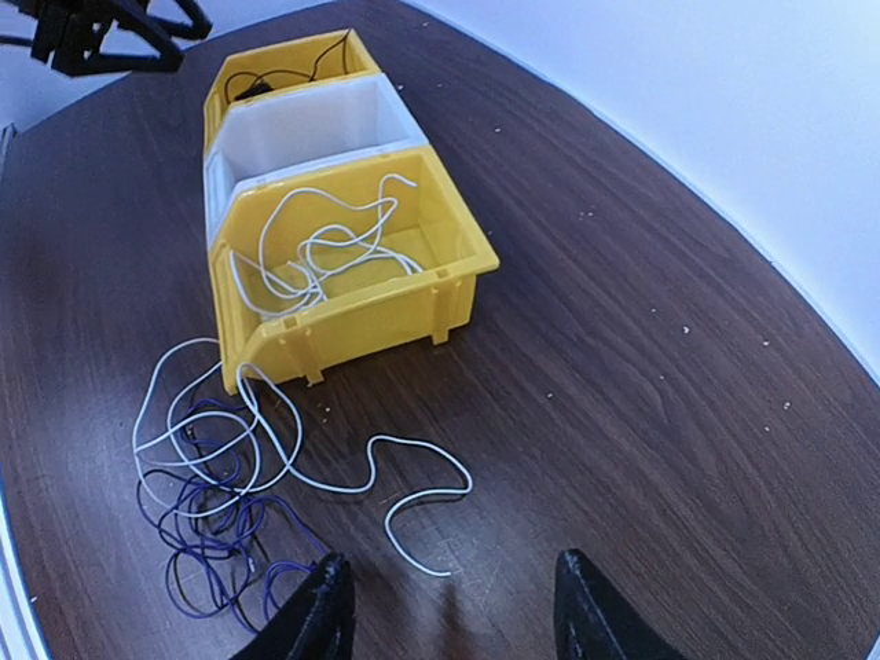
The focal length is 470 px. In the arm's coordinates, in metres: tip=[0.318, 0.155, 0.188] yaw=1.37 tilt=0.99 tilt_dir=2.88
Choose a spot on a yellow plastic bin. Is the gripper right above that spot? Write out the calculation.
Yellow plastic bin: pixel (380, 308)
Spot straight below the gripper: (429, 590)
Gap right in the image ≈ -0.030 m
Gap up in the image ≈ 0.146 m
Image right, in the arm's axes = (cos(yaw), sin(yaw)) = (cos(1.37), sin(1.37)) = (0.199, 0.980)
Image up, in the arm's axes = (-sin(yaw), cos(yaw)) = (-0.980, 0.199)
Move = gap right * image right + gap up * image up = -0.030 * (0.199, 0.980) + 0.146 * (-0.980, 0.199) = (-0.149, 0.000) m
New position = tip + move = (0.318, 0.155) + (-0.149, 0.000) = (0.169, 0.155) m
Distance to move = sqrt((-0.149)^2 + 0.000^2) = 0.149 m
Lined up (within 0.02 m)? 0.149 >= 0.02, so no
